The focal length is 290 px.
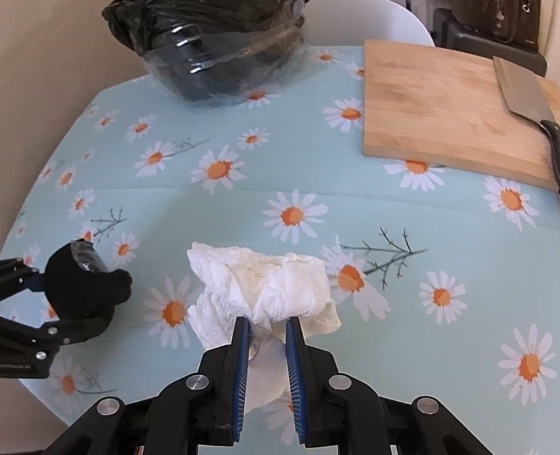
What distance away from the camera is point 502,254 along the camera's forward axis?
7.71 inches

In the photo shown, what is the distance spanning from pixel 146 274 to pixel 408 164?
0.27 m

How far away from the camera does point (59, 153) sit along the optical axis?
44.9cm

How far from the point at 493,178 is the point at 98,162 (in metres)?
0.51

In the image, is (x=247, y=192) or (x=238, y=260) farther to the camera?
(x=247, y=192)

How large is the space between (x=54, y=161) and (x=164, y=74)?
0.32 m

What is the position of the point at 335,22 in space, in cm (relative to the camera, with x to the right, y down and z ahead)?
(10.7, -37.9, 43.3)

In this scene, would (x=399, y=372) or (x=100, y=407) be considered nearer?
(x=100, y=407)

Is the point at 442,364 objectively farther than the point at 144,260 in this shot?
No

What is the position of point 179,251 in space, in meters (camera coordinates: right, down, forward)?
(-0.093, 0.021, 0.261)

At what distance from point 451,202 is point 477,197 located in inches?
1.20

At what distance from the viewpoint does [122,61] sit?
2.087ft

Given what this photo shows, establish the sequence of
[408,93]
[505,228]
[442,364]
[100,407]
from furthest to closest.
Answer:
[408,93] → [505,228] → [442,364] → [100,407]

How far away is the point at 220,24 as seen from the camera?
0.25 m

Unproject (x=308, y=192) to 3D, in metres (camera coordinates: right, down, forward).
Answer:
(0.026, -0.032, 0.265)

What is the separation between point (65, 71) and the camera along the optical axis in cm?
47.4

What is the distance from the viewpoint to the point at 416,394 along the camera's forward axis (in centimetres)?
16.2

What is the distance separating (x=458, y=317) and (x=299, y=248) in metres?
0.14

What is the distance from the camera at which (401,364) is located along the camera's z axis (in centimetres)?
17.6

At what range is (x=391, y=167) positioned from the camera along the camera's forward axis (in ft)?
0.85

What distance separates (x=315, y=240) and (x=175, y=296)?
0.13m

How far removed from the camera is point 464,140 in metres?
0.24

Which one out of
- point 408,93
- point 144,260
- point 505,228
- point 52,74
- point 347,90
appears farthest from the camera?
point 52,74
